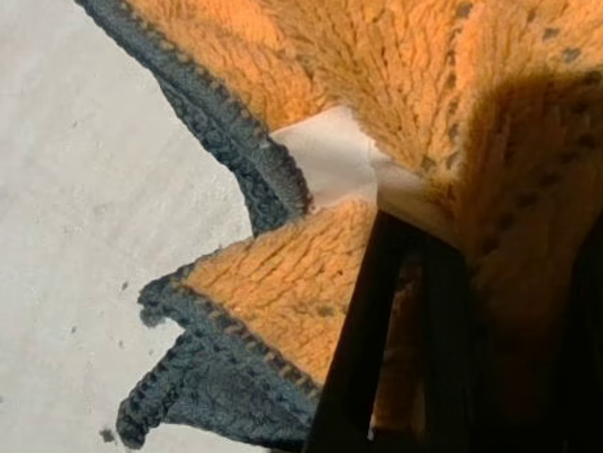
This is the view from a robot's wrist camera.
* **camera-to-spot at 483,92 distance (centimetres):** 10.5
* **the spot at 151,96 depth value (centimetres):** 16.7
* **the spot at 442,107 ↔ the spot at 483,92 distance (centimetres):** 0.6
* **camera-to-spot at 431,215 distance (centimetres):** 10.9
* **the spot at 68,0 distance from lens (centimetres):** 16.9
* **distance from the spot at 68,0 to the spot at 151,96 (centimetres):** 2.4
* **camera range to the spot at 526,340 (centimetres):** 10.2
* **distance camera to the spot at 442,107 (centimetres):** 10.8
